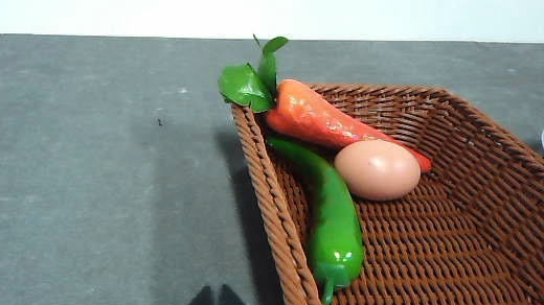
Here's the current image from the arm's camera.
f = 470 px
[request] Looking from the bottom of the picture upward, is the red-orange carrot seen earlier than the pinkish-brown egg at [380, 170]?
Options: yes | no
[reply] no
[request] If you covered the half of the photo that does show the pinkish-brown egg at [380, 170], which half would stay visible, left or right?
Options: right | left
[reply] left
[request] Using top-left origin pixel coordinates, which of the pinkish-brown egg at [380, 170] or the red-orange carrot has the maximum vertical coordinate?
Options: the red-orange carrot | the pinkish-brown egg
[reply] the pinkish-brown egg
[request] Suppose the right side of the image were blacked out. Would the pinkish-brown egg at [380, 170] be hidden?
Options: no | yes
[reply] yes
